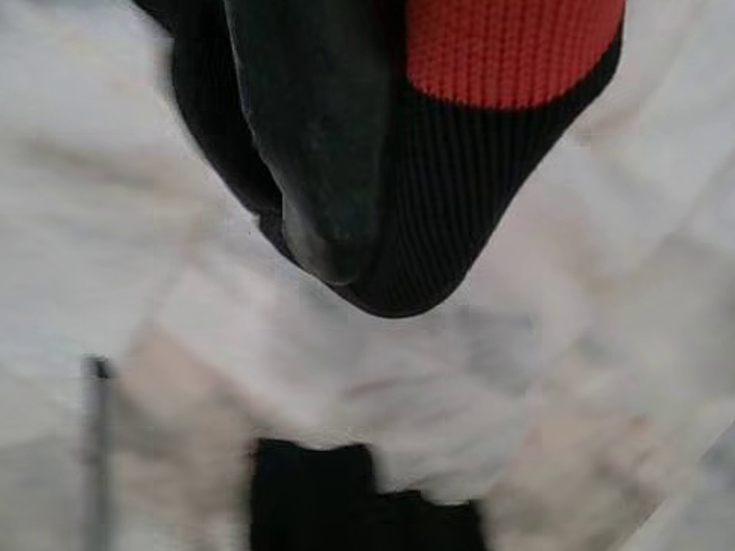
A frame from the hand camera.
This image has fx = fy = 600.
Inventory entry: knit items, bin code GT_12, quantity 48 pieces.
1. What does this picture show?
A dark gripper finger is against a piece of ribbed black and red knit fabric, above a blurry, pale, mottled surface.
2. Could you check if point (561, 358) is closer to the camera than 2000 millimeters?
yes
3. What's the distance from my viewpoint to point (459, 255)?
Its depth is about 72 millimeters.
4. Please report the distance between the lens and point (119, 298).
Roughly 824 millimeters.
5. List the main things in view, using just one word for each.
Fabric, gripper, surface
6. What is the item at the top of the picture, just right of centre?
Black and red ribbed knit fabric
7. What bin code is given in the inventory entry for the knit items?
The bin code is GT_12.
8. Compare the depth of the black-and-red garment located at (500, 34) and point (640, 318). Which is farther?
Point (640, 318) is the more distant one.
